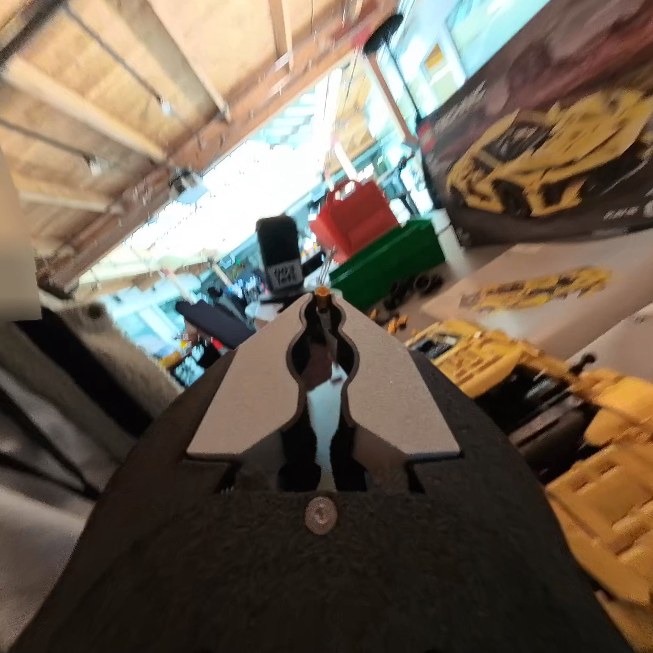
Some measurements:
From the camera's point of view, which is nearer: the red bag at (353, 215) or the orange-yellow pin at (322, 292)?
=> The orange-yellow pin.
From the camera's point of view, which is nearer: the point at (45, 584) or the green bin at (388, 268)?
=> The point at (45, 584).
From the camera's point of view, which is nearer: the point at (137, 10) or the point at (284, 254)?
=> The point at (284, 254).
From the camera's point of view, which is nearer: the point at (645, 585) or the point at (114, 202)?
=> The point at (645, 585).
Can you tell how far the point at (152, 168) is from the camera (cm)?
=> 459.5 centimeters.
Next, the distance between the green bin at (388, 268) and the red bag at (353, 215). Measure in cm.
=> 60.4 centimeters.
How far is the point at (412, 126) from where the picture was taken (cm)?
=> 487.6 centimeters.
